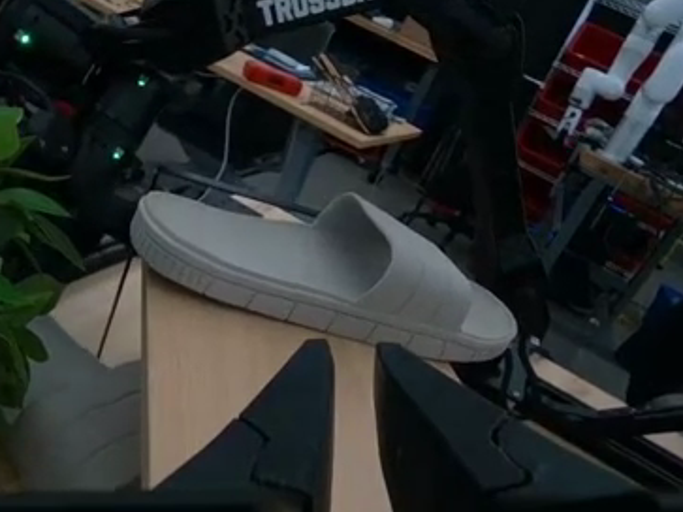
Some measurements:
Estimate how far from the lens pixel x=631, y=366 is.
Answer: 2.122 m
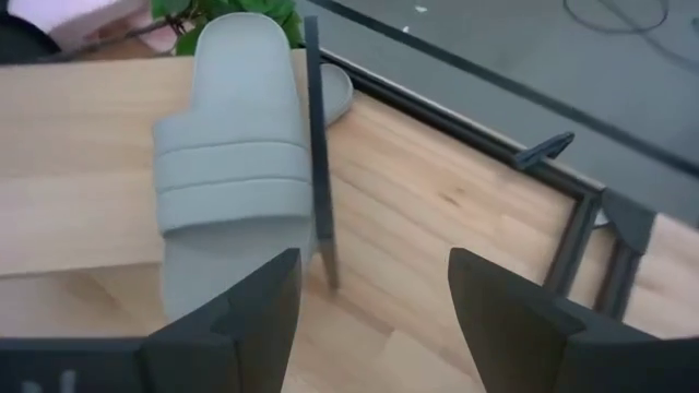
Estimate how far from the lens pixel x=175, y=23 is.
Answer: 0.409 m
